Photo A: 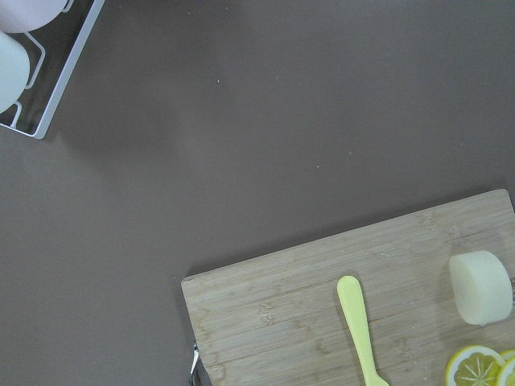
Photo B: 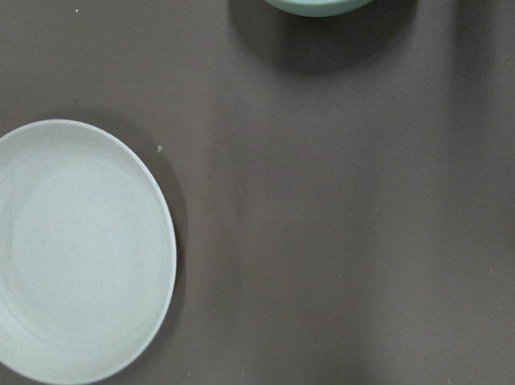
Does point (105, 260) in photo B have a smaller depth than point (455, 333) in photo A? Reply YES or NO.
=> YES
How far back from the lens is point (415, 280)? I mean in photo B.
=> approximately 10.0 inches
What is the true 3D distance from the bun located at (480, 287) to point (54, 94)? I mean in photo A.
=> approximately 17.1 inches
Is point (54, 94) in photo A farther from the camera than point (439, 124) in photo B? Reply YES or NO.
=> YES
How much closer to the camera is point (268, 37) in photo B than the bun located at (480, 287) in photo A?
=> 1.9 inches
